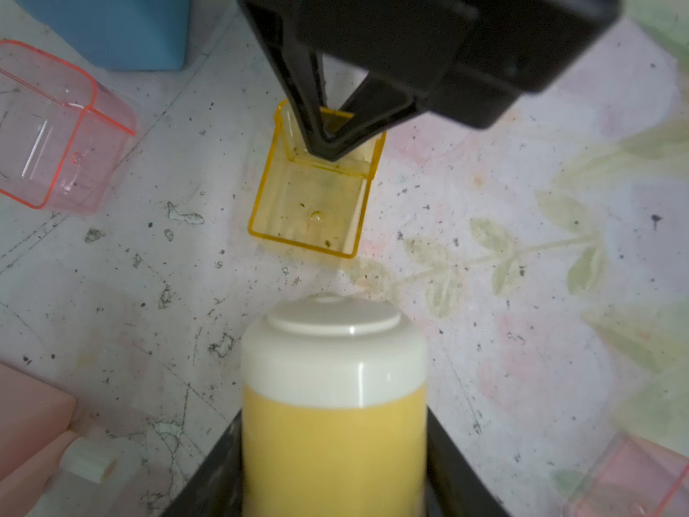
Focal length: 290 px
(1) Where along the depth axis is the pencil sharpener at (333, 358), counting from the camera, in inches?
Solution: The pencil sharpener at (333, 358) appears at a camera distance of 2.2 in.
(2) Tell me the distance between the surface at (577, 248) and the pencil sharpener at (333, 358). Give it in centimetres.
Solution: The Euclidean distance from the surface at (577, 248) to the pencil sharpener at (333, 358) measures 15.6 cm.
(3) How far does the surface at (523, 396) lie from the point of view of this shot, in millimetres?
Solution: From the viewpoint of this photo, the surface at (523, 396) is 146 mm away.
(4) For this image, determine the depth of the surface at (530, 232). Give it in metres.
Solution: The surface at (530, 232) appears at a camera distance of 0.152 m.
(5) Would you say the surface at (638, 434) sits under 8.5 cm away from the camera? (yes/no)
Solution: No.
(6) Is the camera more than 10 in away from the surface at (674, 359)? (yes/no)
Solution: No.
